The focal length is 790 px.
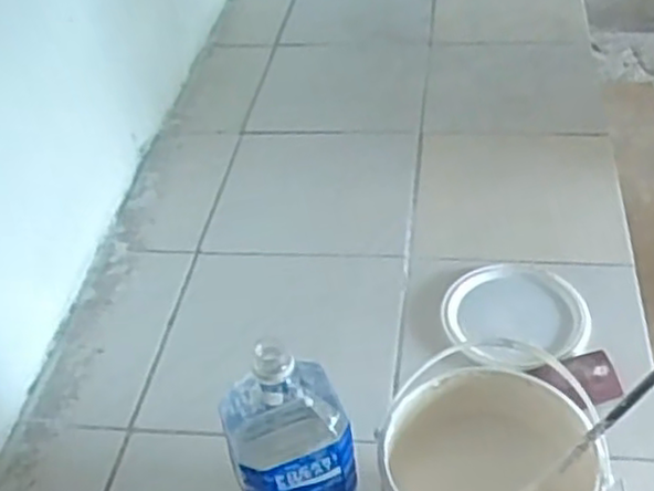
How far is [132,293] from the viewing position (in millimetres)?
1085

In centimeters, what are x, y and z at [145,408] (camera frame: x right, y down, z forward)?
(-21.4, 19.2, 93.9)

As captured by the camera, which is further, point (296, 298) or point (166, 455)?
point (296, 298)

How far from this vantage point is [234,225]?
1163 mm

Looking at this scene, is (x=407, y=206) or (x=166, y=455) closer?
(x=166, y=455)

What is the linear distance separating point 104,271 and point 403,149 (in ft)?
1.65

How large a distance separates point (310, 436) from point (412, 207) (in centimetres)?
58.2

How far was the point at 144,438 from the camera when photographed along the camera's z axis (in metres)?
0.91

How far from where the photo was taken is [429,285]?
107.3 centimetres

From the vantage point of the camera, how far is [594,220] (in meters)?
1.11

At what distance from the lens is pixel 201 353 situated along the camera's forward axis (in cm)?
100.4

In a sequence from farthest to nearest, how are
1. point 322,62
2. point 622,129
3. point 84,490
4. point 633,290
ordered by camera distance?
point 622,129 > point 322,62 > point 633,290 > point 84,490

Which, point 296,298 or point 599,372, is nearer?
point 599,372

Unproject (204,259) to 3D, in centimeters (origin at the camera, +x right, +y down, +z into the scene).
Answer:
(-17.1, 1.9, 111.8)

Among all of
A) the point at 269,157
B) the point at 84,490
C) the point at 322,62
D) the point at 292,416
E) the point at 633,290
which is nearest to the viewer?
the point at 292,416

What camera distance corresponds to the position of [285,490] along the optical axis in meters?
0.62

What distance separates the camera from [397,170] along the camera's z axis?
125.5 centimetres

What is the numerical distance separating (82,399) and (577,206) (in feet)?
2.34

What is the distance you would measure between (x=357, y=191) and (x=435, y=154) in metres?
0.14

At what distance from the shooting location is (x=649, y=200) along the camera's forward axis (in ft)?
5.47

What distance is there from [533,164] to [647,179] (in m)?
0.65

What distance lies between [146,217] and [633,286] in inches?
27.92

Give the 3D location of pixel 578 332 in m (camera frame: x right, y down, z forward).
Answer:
(0.302, 0.104, 0.944)
